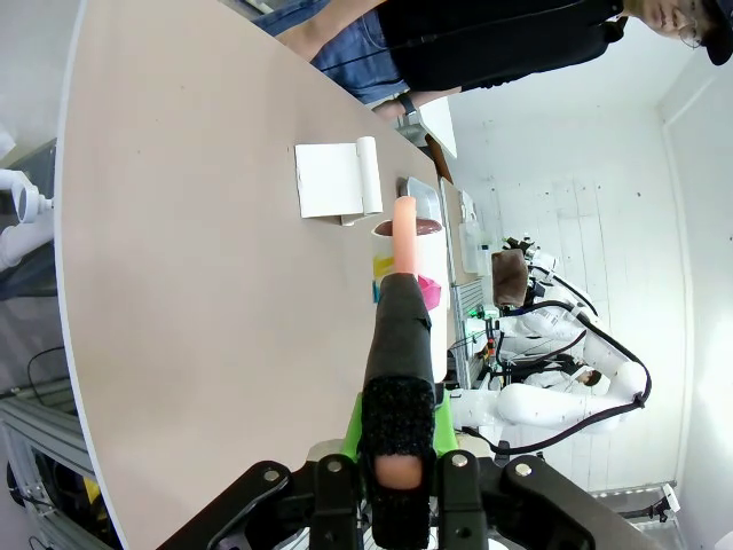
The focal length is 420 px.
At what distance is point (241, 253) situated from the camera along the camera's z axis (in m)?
0.432

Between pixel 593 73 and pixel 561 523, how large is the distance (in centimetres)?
401.8

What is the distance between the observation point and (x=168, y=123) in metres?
0.342

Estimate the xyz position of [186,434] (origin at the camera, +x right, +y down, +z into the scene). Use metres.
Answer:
(-0.161, 0.136, 0.330)

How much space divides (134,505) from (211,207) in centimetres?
28.7

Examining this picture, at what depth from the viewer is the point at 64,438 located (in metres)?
0.445

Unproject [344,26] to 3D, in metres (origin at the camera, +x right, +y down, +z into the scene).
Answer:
(-0.043, -0.469, 0.669)

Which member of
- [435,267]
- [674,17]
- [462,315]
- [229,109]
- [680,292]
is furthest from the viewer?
[680,292]

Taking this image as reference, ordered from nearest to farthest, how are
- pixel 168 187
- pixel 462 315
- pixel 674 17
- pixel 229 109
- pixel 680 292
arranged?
pixel 168 187, pixel 229 109, pixel 674 17, pixel 462 315, pixel 680 292

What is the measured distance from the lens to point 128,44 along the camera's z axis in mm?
290

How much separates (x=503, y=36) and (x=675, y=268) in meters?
3.779

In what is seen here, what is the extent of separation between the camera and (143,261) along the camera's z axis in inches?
12.28

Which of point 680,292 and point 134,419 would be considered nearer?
point 134,419

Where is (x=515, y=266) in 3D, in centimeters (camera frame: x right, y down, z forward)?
(40.9, -4.2, 110.1)

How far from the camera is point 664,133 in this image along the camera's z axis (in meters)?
3.216

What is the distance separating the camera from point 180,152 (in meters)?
0.356

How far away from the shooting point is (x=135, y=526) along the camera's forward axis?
0.847 ft

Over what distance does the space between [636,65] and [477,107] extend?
1.735 metres

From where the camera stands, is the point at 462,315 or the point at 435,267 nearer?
the point at 435,267

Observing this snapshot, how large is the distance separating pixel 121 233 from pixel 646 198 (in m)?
4.330

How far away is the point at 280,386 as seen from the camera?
0.467 meters

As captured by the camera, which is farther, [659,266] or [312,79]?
[659,266]

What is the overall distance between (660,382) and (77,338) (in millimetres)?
4514
